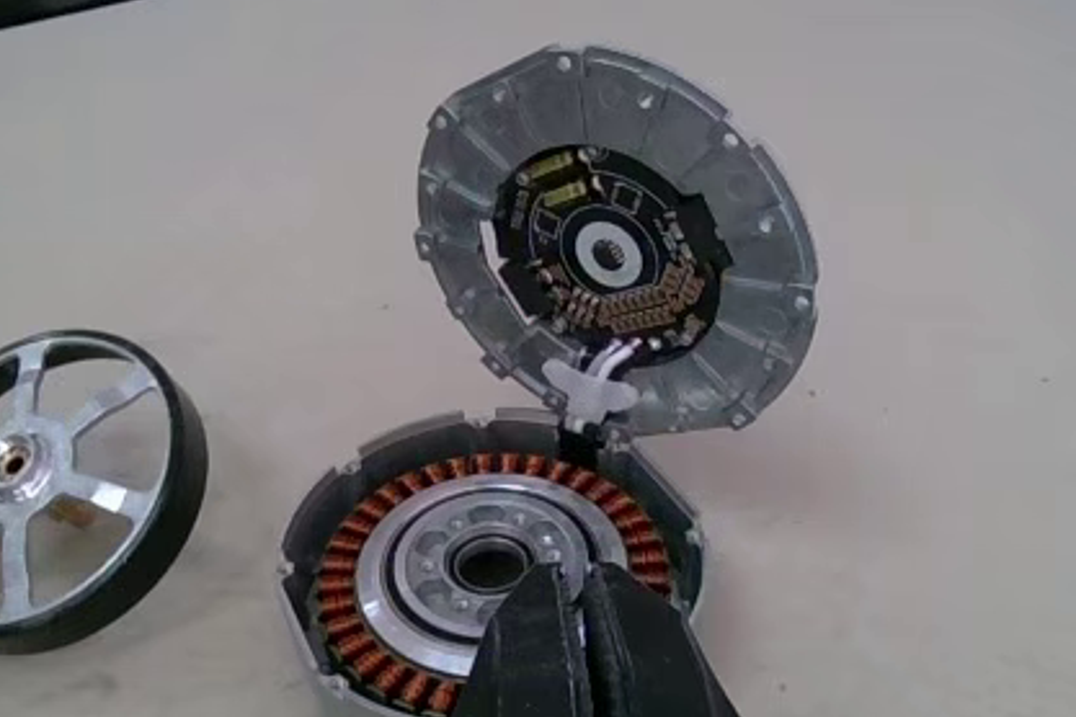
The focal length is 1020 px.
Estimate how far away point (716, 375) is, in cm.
21.9
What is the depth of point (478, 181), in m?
0.225
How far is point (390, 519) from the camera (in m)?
0.236
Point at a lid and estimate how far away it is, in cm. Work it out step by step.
Pixel: (617, 243)
Endpoints: (517, 62), (715, 424)
Span in the image = √((715 − 517)² + (424 − 62)²) = 413 px
Actual span ≈ 8.8 cm
Depth = focal length × actual span ÷ span in the image = 1020 × 8.8 ÷ 413 = 21.7 cm
